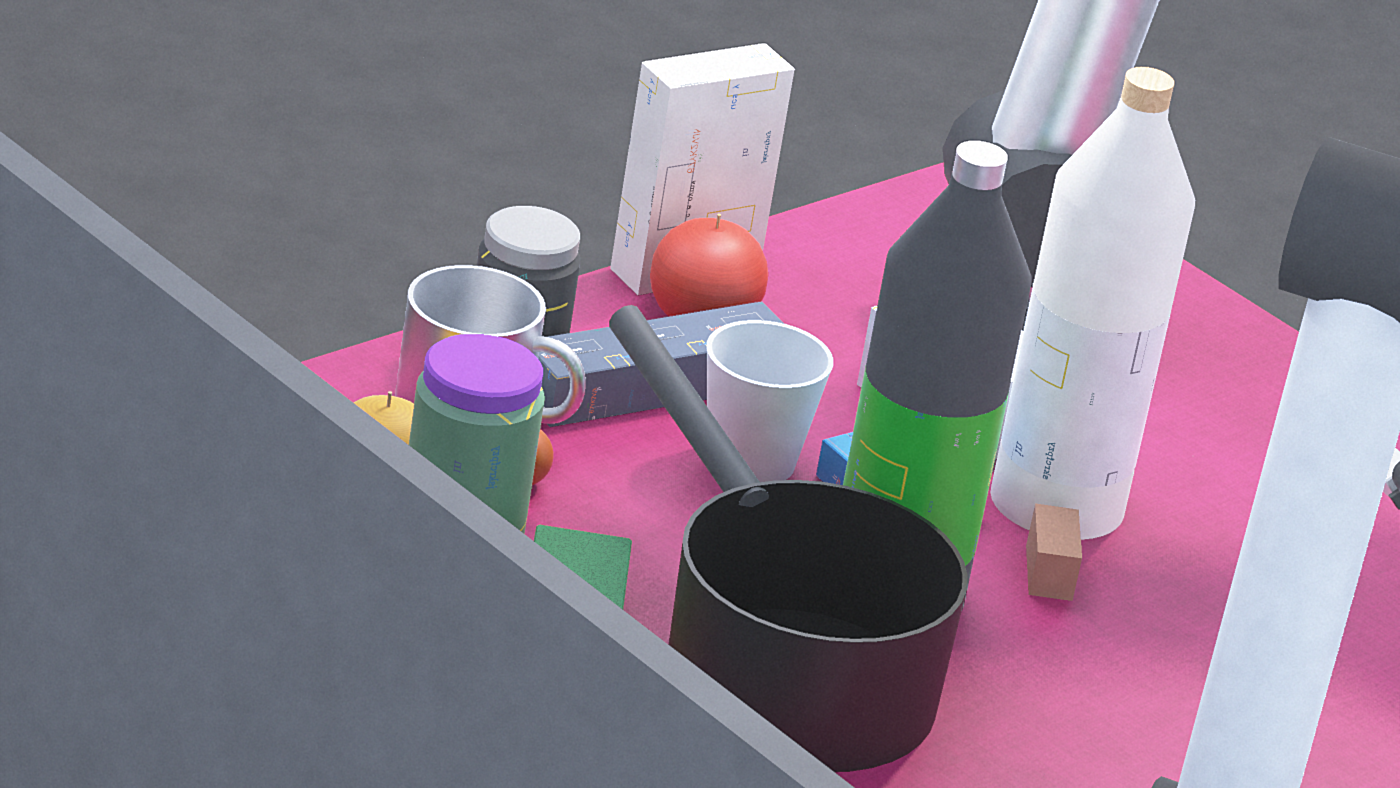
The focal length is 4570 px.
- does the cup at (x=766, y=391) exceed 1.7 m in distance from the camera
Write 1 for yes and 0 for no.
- 1
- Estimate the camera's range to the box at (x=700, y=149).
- 3.07 m
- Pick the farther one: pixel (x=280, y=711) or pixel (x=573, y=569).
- pixel (x=573, y=569)
